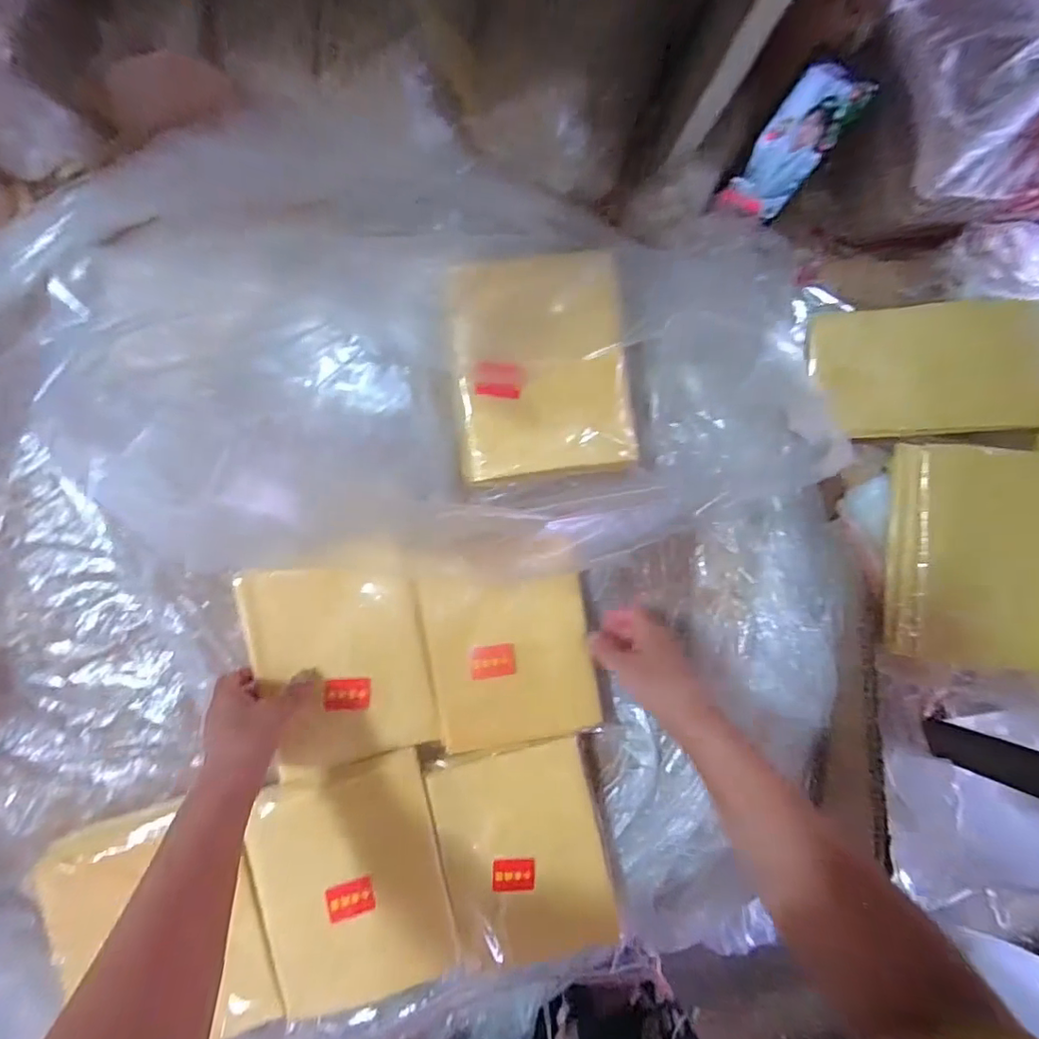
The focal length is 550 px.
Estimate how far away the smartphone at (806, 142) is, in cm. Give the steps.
Opposite edges: (848, 71), (740, 213)
Real span across the view ≈ 16.2 cm
Span in the image = sqrt((848 - 740)^2 + (213 - 71)^2) = 178 px
Depth = focal length * real span / span in the image = 550 * 16.2 / 178 = 50.1 cm
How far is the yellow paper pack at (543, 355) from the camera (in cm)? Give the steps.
Opposite edges: (527, 257), (552, 474)
Real span across the view ≈ 19.4 cm
Span in the image = sqrt((552 - 527)^2 + (474 - 257)^2) = 218 px
Depth = focal length * real span / span in the image = 550 * 19.4 / 218 = 48.9 cm
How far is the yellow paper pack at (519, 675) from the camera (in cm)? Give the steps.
Opposite edges: (427, 665), (594, 665)
Real span across the view ≈ 16.1 cm
Span in the image = 594 - 427 = 167 px
Depth = focal length * real span / span in the image = 550 * 16.1 / 167 = 53.0 cm
